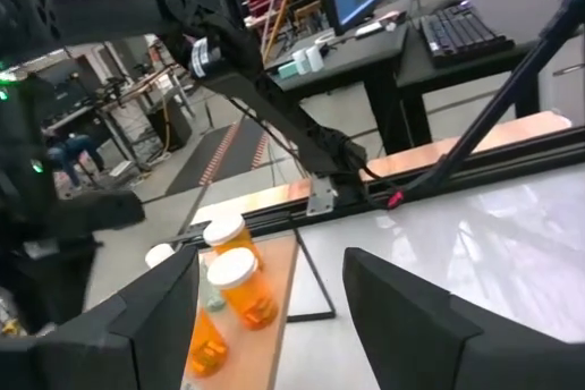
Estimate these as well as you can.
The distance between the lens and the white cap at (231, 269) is 32.3 centimeters.
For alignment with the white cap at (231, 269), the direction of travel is left.
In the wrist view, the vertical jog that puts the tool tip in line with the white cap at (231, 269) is 11.3 centimeters down.
